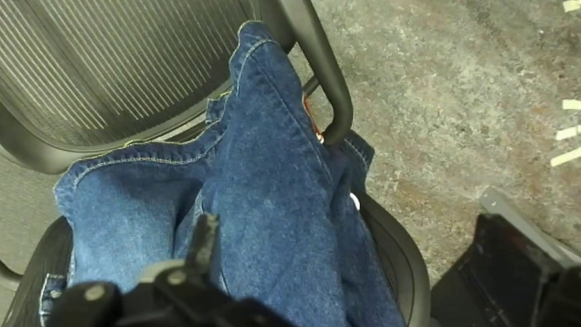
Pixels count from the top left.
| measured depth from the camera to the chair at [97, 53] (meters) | 0.80 |
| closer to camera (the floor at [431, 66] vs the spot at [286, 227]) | spot at [286, 227] |
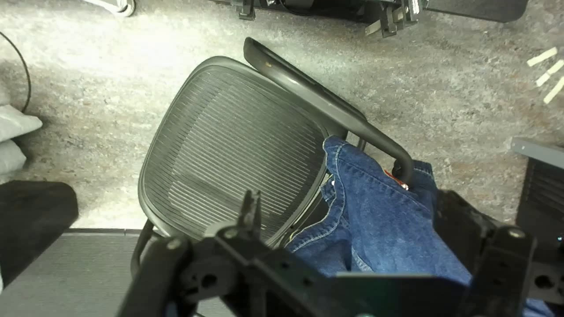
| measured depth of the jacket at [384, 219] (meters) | 0.48 |
